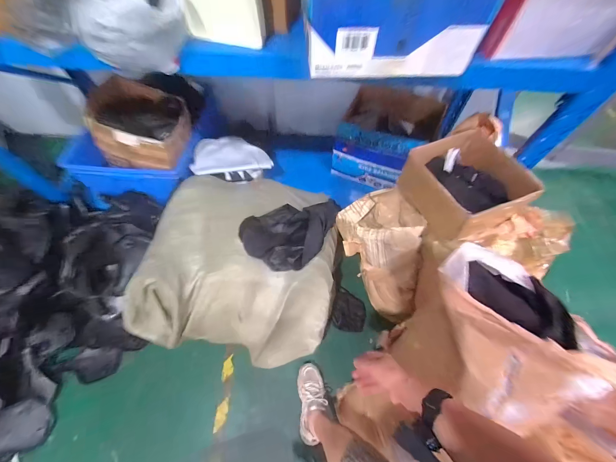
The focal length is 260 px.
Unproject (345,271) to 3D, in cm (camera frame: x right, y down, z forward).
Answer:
(18.1, 19.2, 124.3)

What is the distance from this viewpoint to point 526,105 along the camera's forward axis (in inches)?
46.14

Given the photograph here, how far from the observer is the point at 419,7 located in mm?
463

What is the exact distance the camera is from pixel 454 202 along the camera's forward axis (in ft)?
2.44

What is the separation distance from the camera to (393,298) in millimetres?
1088

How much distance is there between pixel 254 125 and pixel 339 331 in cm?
116.6

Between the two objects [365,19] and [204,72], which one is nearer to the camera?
[365,19]

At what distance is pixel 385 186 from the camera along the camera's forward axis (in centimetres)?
132.3

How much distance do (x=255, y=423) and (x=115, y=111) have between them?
52.26 inches

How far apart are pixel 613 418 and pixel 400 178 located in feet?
2.77

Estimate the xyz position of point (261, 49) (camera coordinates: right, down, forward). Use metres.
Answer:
(-0.115, -0.446, 0.640)

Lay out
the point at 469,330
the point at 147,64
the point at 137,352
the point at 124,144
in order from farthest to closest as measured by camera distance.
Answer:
the point at 137,352 → the point at 124,144 → the point at 147,64 → the point at 469,330

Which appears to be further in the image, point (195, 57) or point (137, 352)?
point (137, 352)

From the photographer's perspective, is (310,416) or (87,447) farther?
(87,447)

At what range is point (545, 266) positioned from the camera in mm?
811

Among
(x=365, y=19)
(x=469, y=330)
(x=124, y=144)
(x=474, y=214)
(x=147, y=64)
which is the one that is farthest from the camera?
(x=124, y=144)

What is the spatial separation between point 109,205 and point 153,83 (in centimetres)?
61.4

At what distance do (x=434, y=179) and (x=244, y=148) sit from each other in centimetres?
87.4

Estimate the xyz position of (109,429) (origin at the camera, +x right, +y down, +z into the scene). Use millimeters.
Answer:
(-812, 810, 1061)

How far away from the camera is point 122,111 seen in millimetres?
1036

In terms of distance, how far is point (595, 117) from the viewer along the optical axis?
5.470 ft

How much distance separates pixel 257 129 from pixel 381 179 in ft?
2.44

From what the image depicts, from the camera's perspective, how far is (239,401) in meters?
1.02
